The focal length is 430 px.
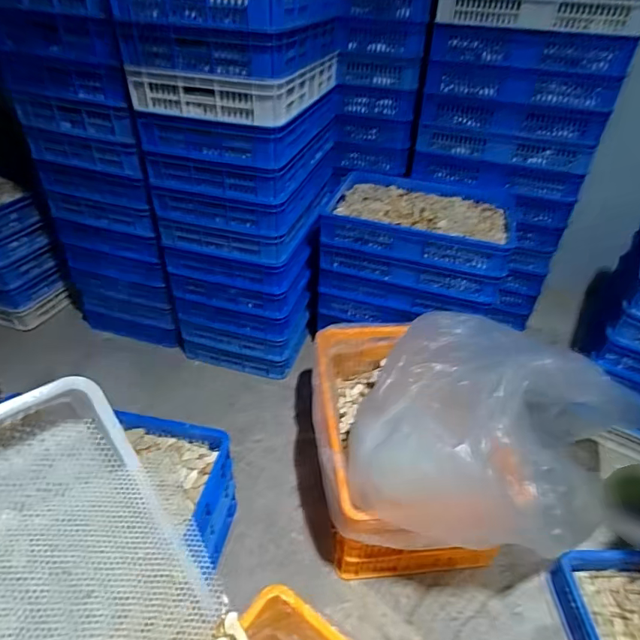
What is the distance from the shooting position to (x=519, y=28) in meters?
1.262

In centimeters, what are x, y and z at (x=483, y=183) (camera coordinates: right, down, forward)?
(57.8, -48.2, 153.0)

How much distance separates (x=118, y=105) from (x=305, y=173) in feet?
1.763

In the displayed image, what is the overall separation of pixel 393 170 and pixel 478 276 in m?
0.586

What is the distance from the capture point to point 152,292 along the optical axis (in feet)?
5.051

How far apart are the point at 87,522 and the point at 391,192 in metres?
1.357

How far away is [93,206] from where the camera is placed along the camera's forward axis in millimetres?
1374

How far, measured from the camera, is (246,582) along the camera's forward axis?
1038 mm

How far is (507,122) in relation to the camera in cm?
141.0

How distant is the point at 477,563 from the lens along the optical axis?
1068 mm

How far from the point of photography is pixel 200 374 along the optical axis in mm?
1595

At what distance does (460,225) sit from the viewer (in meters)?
1.403

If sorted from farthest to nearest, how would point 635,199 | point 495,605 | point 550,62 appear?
point 635,199
point 550,62
point 495,605

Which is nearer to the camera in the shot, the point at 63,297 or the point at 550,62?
the point at 550,62

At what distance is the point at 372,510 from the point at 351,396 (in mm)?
410

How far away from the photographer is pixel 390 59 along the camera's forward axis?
141.0cm

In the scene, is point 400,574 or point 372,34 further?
point 372,34

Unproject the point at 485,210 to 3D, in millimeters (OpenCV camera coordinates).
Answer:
(567, -374, 1480)

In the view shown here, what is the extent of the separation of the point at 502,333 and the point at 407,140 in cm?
89.1

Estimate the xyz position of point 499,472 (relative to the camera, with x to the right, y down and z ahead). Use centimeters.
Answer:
(36.5, 31.0, 87.7)

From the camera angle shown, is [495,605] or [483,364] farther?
[495,605]

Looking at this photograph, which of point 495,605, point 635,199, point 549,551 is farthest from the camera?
point 635,199

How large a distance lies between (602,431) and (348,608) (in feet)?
3.105
